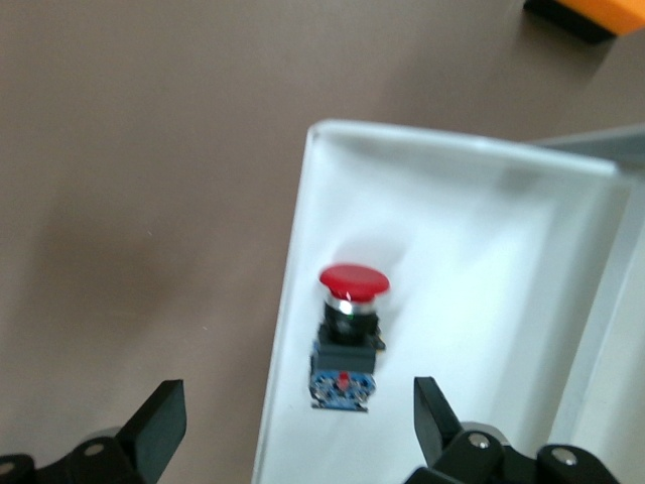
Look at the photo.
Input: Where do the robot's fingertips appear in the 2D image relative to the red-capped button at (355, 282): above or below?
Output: below
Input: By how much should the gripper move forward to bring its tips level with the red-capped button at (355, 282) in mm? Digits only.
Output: 42
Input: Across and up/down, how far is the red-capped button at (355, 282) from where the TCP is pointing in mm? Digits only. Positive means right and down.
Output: [+27, -35]
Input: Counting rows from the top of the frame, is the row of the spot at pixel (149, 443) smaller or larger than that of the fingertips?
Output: larger
